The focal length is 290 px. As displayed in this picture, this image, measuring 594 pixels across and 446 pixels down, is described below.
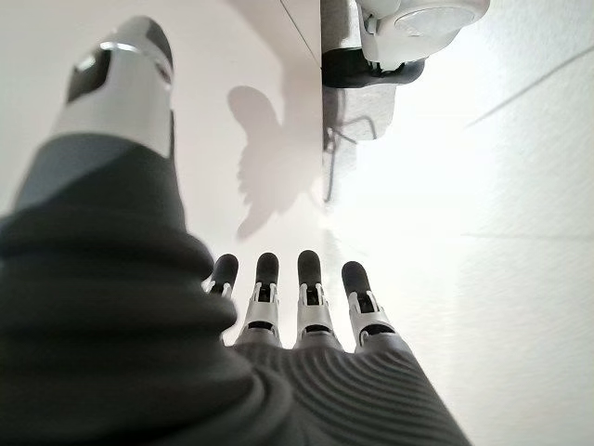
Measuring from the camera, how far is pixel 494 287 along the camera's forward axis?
0.533 metres

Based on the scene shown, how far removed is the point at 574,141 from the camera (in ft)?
1.577

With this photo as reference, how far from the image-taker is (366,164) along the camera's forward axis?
0.573 m

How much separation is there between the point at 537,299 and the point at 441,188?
9.74 inches

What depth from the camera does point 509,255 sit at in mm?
522

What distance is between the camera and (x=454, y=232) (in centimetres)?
54.4

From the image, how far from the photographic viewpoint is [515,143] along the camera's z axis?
0.504 metres

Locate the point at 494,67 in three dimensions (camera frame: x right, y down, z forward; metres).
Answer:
(0.362, -0.233, 0.500)

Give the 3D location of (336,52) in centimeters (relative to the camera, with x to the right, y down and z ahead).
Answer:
(9.5, -25.0, 48.0)

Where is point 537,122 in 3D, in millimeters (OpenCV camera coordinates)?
(427, -139, 492)

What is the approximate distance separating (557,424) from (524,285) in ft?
0.871

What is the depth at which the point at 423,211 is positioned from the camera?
556 mm

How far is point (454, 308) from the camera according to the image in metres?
0.554

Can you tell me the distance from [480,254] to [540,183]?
14.9 cm

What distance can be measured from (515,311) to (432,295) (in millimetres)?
132

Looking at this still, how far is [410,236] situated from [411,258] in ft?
0.143

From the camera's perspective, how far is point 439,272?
556mm

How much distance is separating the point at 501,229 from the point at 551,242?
0.243ft
